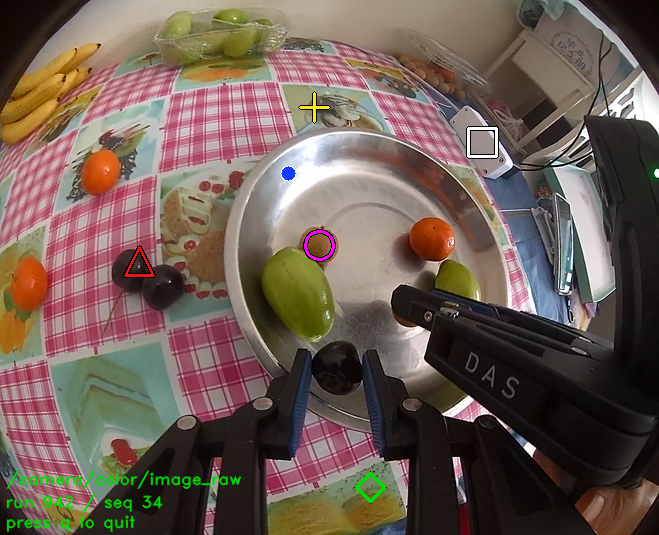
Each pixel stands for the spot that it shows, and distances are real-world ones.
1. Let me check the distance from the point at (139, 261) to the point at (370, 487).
21.6 cm
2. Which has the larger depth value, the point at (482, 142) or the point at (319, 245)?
the point at (482, 142)
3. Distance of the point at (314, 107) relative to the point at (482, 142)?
23.6 cm
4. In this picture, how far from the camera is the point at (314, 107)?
21.6 cm
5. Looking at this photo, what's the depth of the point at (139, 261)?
11.9 cm
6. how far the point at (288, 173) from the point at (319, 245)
6.1 cm
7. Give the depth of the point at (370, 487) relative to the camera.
14.0 cm
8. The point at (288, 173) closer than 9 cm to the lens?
no
